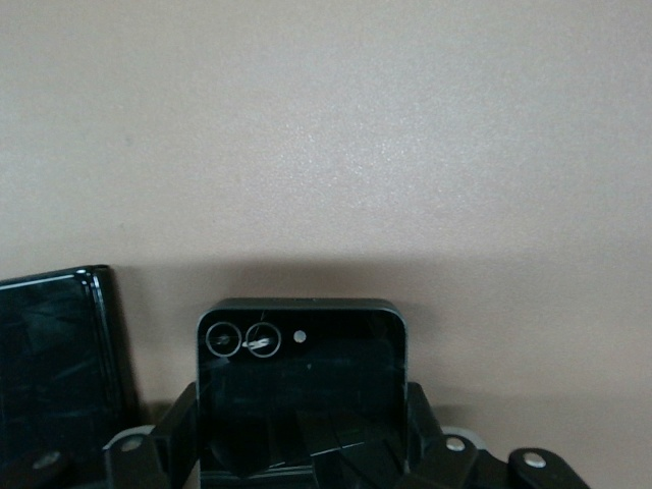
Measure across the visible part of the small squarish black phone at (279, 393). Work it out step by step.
Real size ≈ 6.9 cm
Opposite edges: (198, 393), (405, 393)
Size in the image = 405 - 198 = 207 px
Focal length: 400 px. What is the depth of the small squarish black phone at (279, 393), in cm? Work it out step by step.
Distance = focal length * real size / size in the image = 400 * 6.9 / 207 = 13.3 cm
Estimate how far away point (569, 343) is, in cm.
14.3
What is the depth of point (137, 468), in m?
0.098
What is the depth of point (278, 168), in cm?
14.1
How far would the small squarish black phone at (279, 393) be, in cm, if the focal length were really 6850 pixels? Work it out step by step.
Distance = focal length * real size / size in the image = 6850 * 6.9 / 207 = 228.3 cm
